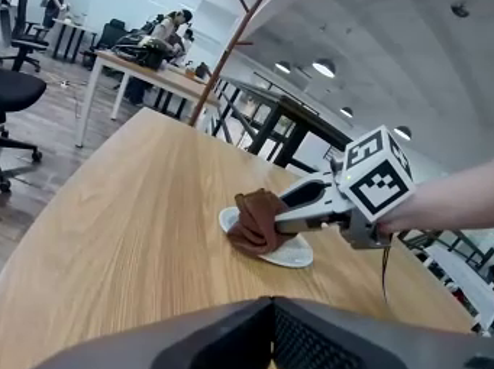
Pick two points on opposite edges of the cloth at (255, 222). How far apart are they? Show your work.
Physical span ≈ 8.6 cm
Opposite edges: (247, 192), (264, 255)
Span in the image = √((264 − 247)² + (255 − 192)²) = 65 px
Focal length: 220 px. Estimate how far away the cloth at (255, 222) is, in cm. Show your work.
Depth = focal length × physical span / span in the image = 220 × 8.6 / 65 = 29.1 cm
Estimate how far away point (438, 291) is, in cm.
60.7
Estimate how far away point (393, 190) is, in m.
0.223
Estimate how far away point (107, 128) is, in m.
2.060
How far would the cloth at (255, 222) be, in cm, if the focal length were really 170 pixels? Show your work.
Depth = focal length × physical span / span in the image = 170 × 8.6 / 65 = 22.5 cm
